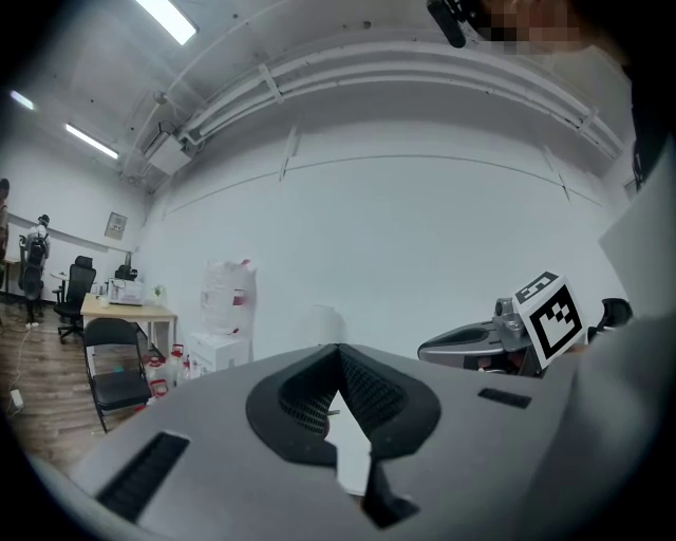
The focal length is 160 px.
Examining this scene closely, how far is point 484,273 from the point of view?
685mm

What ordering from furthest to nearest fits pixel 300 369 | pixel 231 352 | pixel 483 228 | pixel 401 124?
pixel 401 124
pixel 231 352
pixel 483 228
pixel 300 369

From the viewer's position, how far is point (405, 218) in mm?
856

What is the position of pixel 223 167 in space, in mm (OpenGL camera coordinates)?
(-1422, 1250, -1539)

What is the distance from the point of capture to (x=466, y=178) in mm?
785

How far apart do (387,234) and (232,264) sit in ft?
3.143

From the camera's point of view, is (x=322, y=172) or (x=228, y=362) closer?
(x=228, y=362)

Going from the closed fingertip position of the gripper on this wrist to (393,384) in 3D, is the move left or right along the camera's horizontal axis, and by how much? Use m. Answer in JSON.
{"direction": "right", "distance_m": 0.017}

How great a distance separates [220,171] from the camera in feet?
5.038

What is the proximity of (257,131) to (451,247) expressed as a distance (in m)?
2.439

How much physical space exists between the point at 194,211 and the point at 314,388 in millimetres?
2384

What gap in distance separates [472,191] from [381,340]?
1.056 meters

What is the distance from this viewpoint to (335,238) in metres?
0.944

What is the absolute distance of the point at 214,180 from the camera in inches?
60.14

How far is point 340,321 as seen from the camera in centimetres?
84.7

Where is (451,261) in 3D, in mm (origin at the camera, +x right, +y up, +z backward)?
(612, 32, -748)

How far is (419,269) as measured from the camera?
0.789 metres

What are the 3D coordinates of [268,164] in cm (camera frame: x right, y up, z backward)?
(-64.1, 96.6, -126.8)

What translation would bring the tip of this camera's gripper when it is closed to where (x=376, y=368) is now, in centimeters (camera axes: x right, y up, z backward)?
(1.3, 0.0, 3.5)

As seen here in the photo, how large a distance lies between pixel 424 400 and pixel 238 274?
112.7 cm

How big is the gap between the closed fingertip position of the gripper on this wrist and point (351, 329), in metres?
0.770

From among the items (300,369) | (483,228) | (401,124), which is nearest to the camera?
(300,369)

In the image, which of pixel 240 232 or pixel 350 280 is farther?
pixel 240 232

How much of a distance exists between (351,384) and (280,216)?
1176 mm

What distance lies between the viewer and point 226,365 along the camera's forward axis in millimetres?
747

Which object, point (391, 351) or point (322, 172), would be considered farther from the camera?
point (322, 172)

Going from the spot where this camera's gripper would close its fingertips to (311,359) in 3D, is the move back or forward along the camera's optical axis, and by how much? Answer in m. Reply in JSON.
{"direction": "back", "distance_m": 0.022}
